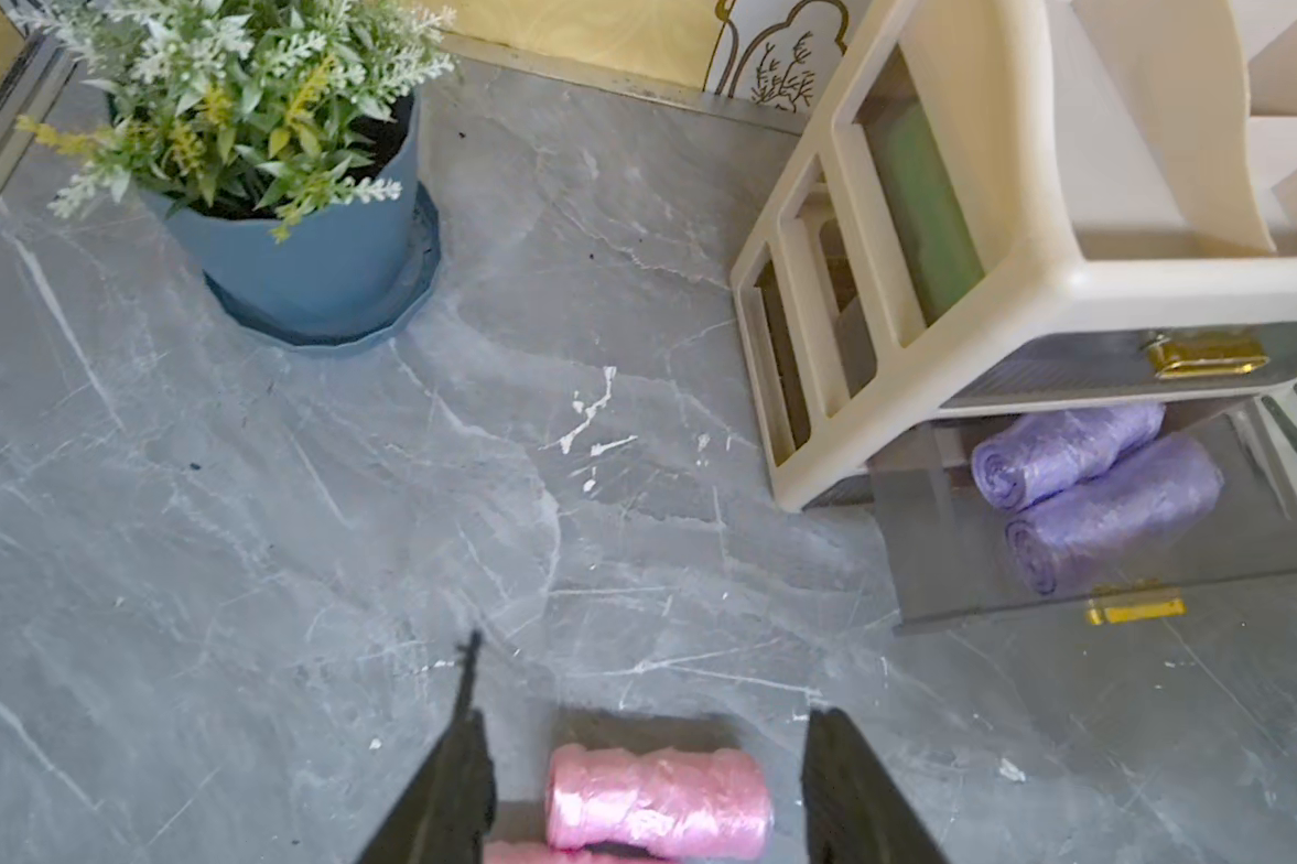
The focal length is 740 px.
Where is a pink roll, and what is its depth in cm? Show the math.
Location: (681, 805)
Edge pixels: (546, 798), (771, 806)
Apparent span = √((771 − 546)² + (806 − 798)²) = 225 px
Real span ≈ 10.3 cm
Distance = focal length × real span / apparent span = 740 × 10.3 / 225 = 33.9 cm
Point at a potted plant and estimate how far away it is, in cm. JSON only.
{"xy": [255, 69], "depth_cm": 29.1}
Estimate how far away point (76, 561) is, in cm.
35.7
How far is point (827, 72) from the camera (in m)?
0.575
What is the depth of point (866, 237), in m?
0.320
